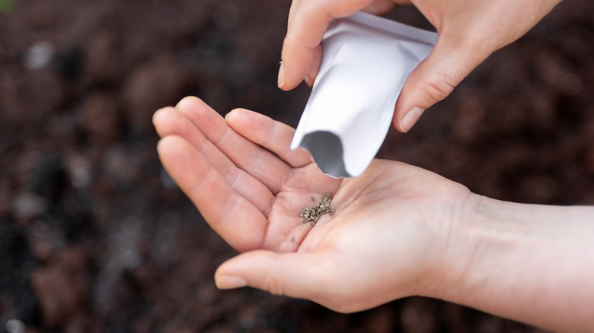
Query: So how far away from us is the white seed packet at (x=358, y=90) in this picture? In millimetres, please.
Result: Maybe 419 mm.
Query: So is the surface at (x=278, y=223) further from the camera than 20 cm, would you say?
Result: Yes
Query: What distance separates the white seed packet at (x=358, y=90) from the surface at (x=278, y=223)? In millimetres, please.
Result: I'd say 79 mm.
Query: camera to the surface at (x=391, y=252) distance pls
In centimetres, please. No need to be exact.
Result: 39 cm.
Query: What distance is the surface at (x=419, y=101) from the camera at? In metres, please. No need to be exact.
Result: 0.43 m or so.
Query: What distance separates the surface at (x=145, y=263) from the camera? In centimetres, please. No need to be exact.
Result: Looks like 54 cm.
